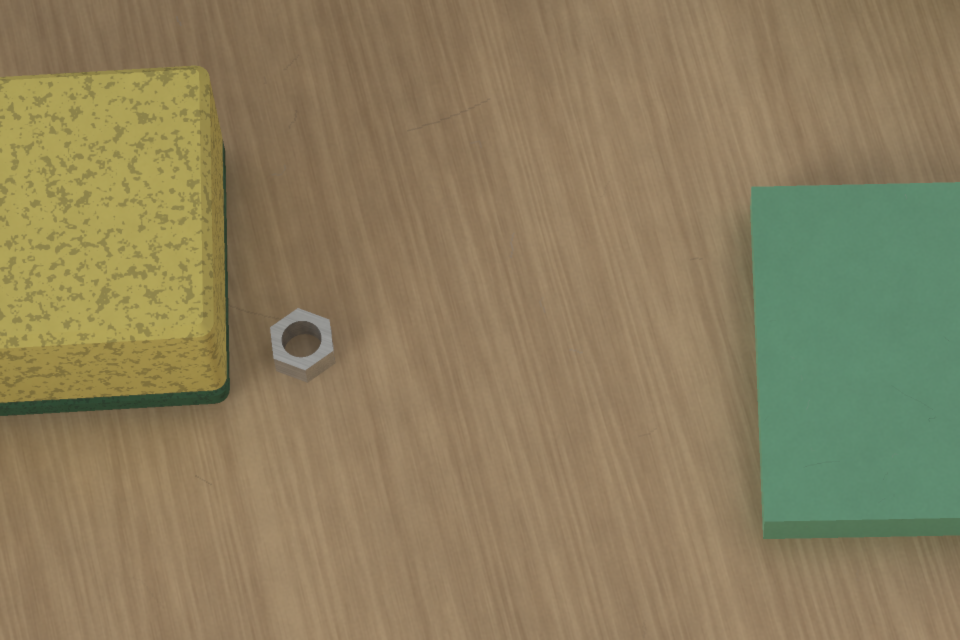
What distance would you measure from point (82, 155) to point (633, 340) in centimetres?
12.4

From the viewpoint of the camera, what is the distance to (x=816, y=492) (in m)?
0.788

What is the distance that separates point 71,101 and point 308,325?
2.74 inches

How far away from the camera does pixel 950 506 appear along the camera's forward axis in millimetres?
786

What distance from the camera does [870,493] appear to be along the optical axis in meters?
0.788

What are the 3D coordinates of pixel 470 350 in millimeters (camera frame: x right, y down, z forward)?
(-2, 7, 816)

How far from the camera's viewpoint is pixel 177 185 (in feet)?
2.606

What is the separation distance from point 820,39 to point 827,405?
0.094 m

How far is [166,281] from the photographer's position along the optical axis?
78.5 centimetres

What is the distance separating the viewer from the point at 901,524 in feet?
2.585

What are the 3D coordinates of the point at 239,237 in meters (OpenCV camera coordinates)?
(-0.053, -0.018, 0.830)

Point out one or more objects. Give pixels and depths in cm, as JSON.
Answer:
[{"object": "nut", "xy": [296, 328], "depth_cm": 81.6}]

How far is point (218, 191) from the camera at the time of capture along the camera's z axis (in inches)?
32.02

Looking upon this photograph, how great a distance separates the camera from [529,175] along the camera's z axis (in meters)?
0.834

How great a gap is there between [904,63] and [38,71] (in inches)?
7.60
